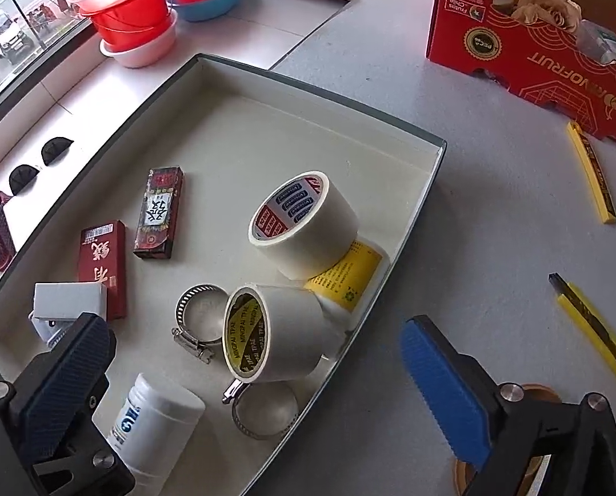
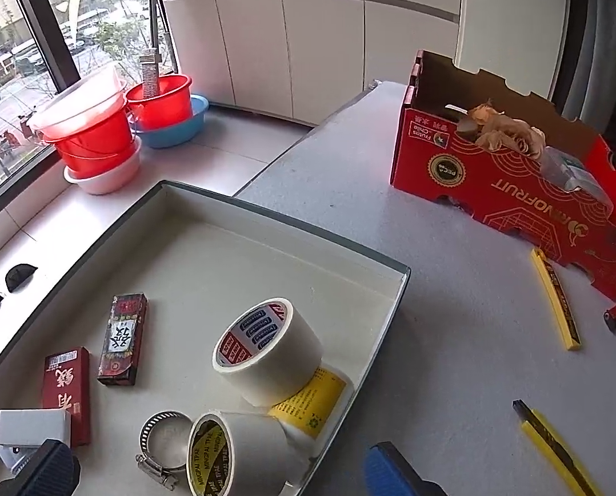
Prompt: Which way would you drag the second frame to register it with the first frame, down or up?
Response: Up.

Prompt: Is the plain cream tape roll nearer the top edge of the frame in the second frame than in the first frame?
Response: No.

